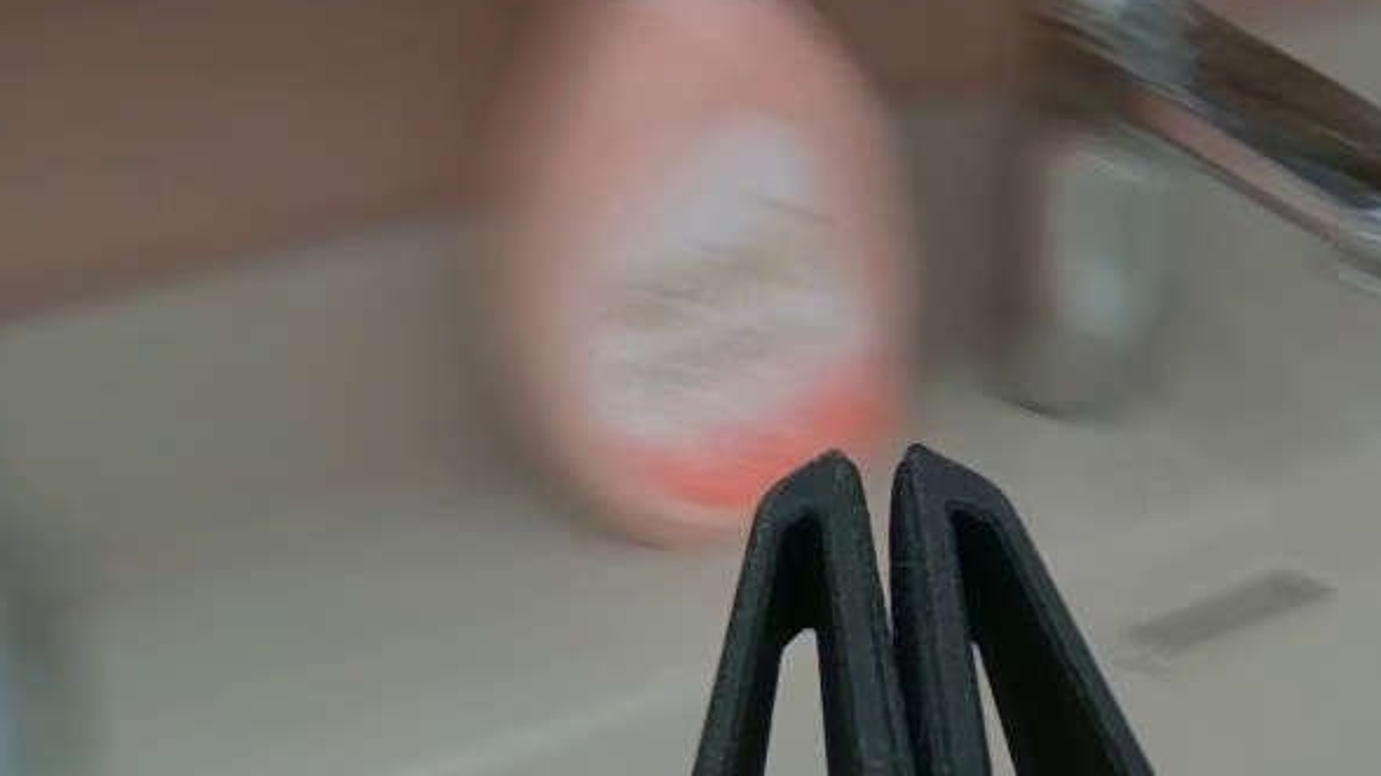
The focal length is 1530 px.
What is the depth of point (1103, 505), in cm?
43.3
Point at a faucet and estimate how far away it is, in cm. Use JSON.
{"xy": [1161, 97], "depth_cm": 37.3}
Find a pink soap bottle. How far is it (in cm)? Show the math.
Pixel: (702, 296)
Edge pixels: (505, 125), (885, 125)
Size in pixels = 885 − 505 = 380 px
True size ≈ 9.8 cm
Depth = focal length × true size ÷ size in pixels = 1530 × 9.8 ÷ 380 = 39.5 cm
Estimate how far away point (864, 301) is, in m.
0.41
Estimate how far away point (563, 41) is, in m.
0.35
